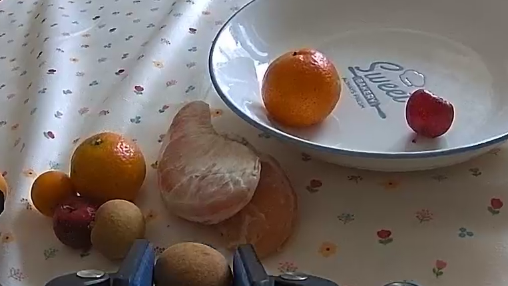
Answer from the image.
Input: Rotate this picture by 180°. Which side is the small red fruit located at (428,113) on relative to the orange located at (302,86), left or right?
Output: left
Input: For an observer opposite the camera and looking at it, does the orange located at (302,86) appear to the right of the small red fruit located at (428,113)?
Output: yes
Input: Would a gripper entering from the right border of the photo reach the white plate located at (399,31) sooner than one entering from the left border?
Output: yes
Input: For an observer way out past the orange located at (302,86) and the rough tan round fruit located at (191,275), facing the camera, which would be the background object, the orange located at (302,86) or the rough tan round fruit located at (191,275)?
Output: the rough tan round fruit
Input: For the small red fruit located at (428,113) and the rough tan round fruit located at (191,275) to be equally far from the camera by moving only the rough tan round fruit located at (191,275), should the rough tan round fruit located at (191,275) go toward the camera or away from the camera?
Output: away from the camera
